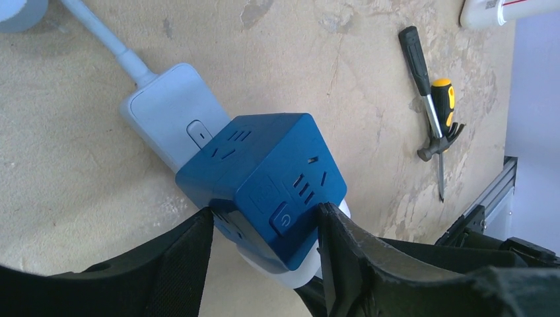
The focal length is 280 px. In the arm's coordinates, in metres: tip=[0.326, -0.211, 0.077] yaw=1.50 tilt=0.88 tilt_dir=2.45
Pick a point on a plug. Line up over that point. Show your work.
Plug: at (174, 112)
Spot straight below the gripper: (269, 207)
Gap right in the picture ≈ -0.037 m
Gap up in the picture ≈ 0.049 m
Picture right, in the arm's axes = (cos(yaw), sin(yaw)) = (cos(1.50), sin(1.50)) = (0.071, 0.997)
Picture up, in the arm's axes = (-sin(yaw), cos(yaw)) = (-0.997, 0.071)
Move = gap right × picture right + gap up × picture up = -0.037 × (0.071, 0.997) + 0.049 × (-0.997, 0.071) = (-0.051, -0.033) m
Target = tip + move = (0.326, -0.211) + (-0.051, -0.033) = (0.275, -0.244) m
Length of the move = √((-0.051)² + (-0.033)²) = 0.061 m
Lined up before the move (within 0.02 m)? 0.061 ≥ 0.02, so no
